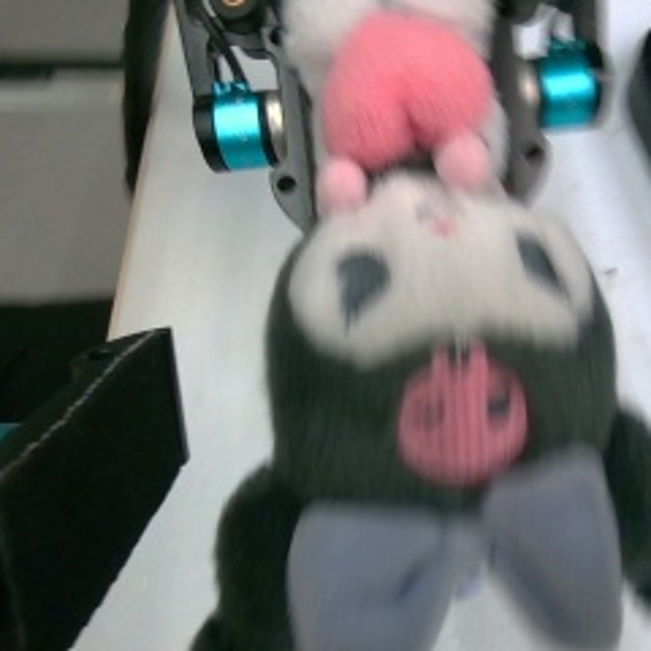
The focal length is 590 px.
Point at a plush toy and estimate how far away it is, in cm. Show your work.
Location: (389, 55)
Edges: (318, 105), (491, 87)
Size in pixels = sqrt((491 - 318)**2 + (105 - 87)**2) = 174 px
Physical size ~ 2.5 cm
Distance = focal length * physical size / size in pixels = 590 * 2.5 / 174 = 8.5 cm
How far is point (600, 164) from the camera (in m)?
0.362
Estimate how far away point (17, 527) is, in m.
0.064
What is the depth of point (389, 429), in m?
0.066
